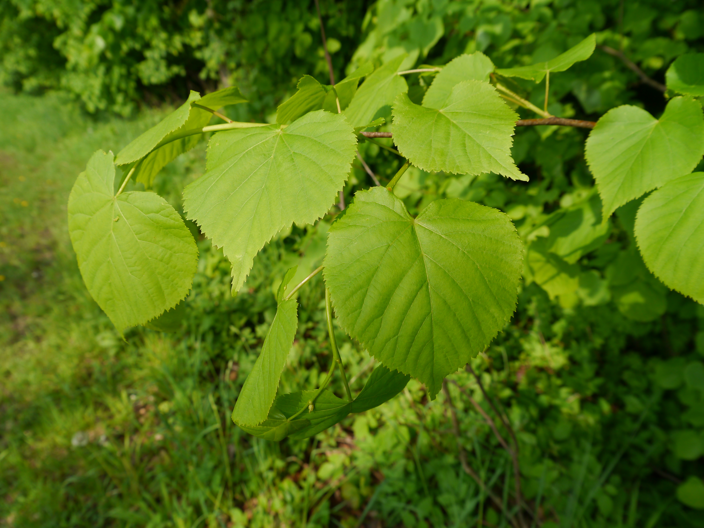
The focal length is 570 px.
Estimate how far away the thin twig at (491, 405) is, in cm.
97.5
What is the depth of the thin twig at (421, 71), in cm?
42.0
